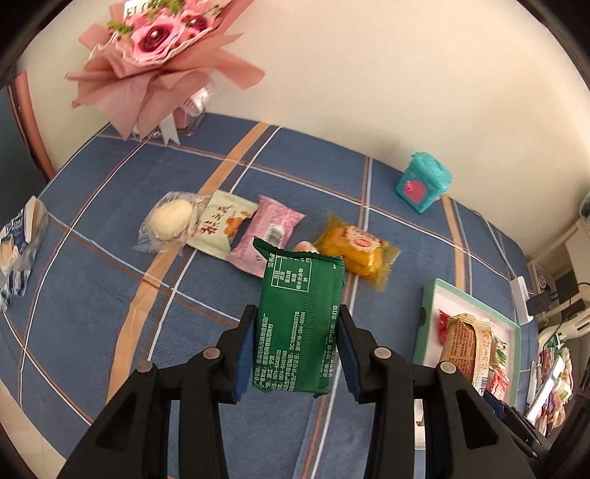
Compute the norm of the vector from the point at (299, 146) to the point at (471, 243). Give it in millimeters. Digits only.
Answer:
409
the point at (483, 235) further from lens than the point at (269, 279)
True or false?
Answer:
true
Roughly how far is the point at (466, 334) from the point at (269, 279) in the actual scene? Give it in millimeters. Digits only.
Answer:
279
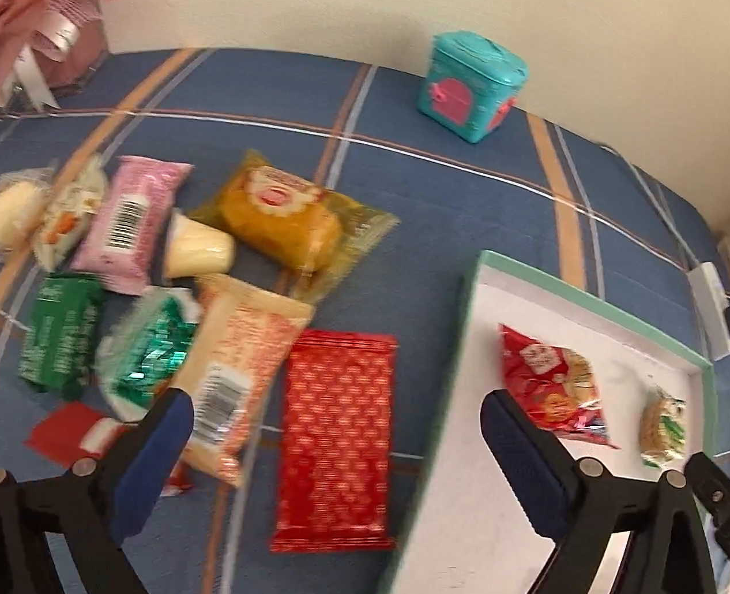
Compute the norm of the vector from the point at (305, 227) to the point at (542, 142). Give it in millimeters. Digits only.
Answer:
309
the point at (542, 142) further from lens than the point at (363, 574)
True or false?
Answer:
true
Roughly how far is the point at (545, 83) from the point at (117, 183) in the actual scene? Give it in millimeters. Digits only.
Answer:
446
